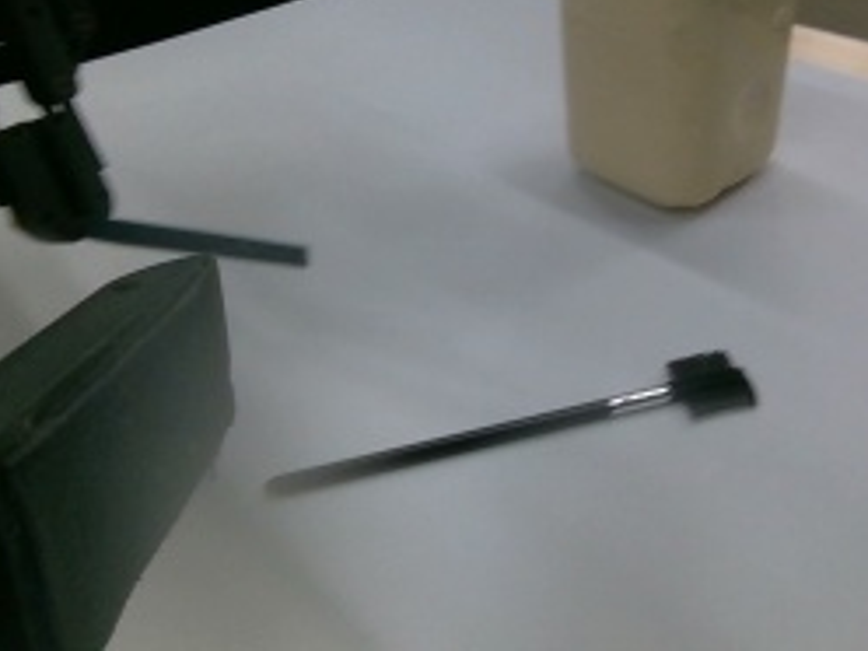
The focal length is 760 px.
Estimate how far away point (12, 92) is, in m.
0.521
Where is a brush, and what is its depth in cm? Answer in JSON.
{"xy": [523, 425], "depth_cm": 25.4}
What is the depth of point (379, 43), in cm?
54.9
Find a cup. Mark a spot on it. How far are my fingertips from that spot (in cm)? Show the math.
Where the fingertips would meet: at (587, 272), depth ≈ 11.2 cm
Cup: at (680, 57), depth ≈ 30.0 cm
Forward = object depth - fingertip depth = 30.0 - 11.2 = 18.8 cm
Right of the fingertips ≈ 5.2 cm
Down from the fingertips ≈ -7.4 cm
Distance = √(forward² + right² + down²) = √(18.8² + 5.2² + (-7.4)²) = 20.9 cm
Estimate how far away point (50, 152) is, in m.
0.238
